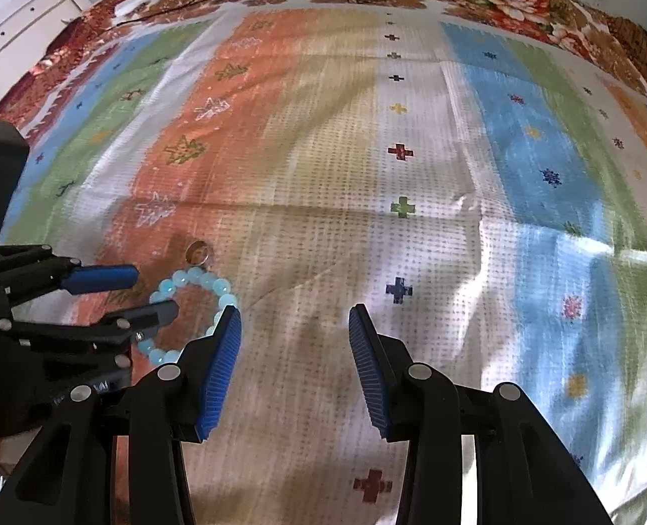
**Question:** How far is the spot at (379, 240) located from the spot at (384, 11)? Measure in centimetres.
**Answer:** Around 43.5cm, point to point.

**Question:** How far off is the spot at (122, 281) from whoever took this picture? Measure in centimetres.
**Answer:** It's 17.3cm away.

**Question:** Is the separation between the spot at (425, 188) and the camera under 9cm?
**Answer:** Nope

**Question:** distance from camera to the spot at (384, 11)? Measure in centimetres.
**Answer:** Roughly 37.0cm from the viewpoint.

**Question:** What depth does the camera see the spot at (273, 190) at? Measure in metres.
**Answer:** Somewhere near 0.217m.

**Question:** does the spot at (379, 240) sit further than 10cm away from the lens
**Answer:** Yep

